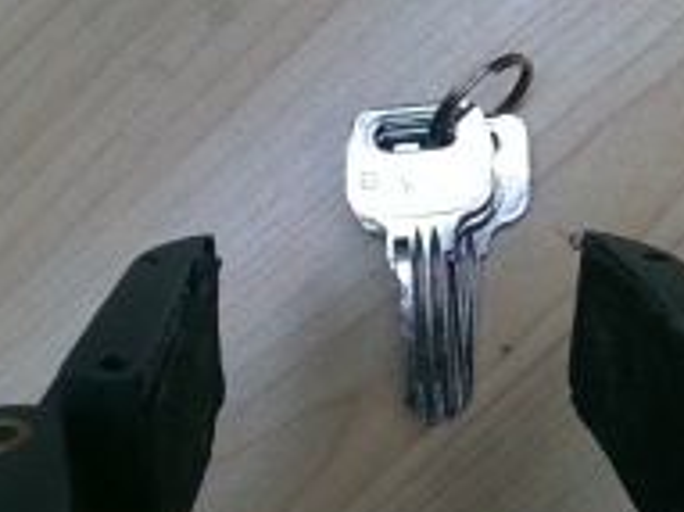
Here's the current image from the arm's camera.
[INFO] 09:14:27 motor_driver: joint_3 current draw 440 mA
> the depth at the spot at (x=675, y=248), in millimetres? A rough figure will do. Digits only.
132
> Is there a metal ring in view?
Yes, there is
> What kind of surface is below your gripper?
A light wooden surface
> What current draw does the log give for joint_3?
440 mA
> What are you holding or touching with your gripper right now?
I'm not holding anything; my gripper is open.
